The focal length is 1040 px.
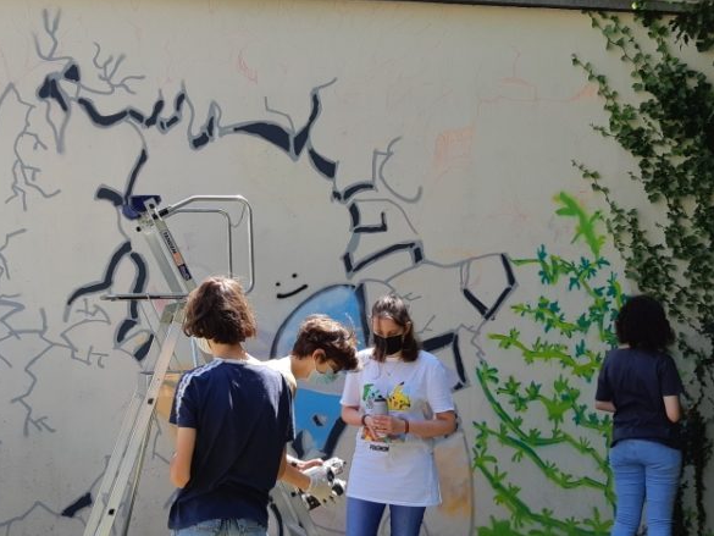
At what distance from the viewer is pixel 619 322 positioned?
5567 millimetres

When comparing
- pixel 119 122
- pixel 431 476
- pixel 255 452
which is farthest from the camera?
pixel 119 122

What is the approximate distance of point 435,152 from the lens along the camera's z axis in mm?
6209

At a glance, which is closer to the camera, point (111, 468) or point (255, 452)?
point (255, 452)

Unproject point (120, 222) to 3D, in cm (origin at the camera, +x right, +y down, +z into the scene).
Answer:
(-132, -25, 572)

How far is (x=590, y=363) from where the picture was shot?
6.37m

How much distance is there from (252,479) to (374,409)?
4.28 ft

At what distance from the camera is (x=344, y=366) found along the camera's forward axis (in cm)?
395

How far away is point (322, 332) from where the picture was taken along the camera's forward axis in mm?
3932

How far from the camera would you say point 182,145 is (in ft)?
19.1

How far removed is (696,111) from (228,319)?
13.2 feet

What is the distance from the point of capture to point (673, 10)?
6.49m

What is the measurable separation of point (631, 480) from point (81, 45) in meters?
3.77

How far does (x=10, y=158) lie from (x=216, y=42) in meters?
1.34

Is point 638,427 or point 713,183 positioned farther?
point 713,183

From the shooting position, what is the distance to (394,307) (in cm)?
466

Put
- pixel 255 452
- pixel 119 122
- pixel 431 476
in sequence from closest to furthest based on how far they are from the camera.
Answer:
pixel 255 452, pixel 431 476, pixel 119 122

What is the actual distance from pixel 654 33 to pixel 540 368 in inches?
83.9

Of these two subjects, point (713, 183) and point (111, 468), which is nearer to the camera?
point (111, 468)

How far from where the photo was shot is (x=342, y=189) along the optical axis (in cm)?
606

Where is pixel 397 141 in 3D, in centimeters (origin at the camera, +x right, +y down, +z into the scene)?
(23, -74, 615)

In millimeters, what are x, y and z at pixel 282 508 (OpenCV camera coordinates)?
(-374, 1206, 5190)

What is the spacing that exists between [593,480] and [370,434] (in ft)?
7.51
